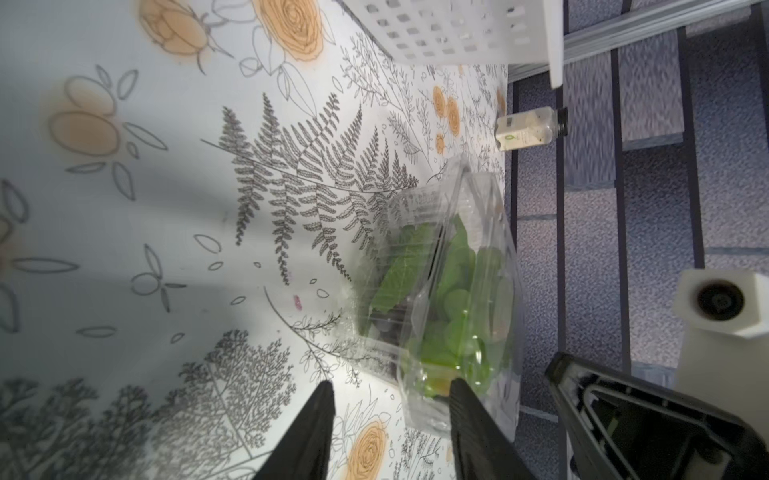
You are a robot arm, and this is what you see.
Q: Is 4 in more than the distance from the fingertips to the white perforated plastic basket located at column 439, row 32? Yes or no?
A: no
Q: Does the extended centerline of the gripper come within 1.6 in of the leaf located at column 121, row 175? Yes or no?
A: no
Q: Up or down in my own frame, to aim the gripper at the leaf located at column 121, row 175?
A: up
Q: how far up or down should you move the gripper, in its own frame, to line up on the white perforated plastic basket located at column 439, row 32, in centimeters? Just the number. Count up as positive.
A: 11.6
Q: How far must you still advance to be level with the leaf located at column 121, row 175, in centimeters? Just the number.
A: 1.6
